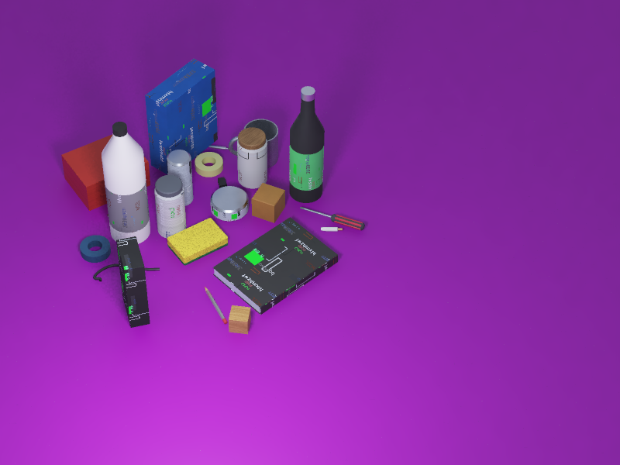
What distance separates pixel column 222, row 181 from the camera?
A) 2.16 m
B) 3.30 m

B) 3.30 m

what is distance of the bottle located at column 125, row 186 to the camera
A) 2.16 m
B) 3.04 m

B) 3.04 m

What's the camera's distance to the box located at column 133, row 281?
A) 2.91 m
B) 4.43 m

A) 2.91 m

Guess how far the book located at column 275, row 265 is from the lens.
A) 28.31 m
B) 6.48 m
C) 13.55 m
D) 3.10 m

D) 3.10 m

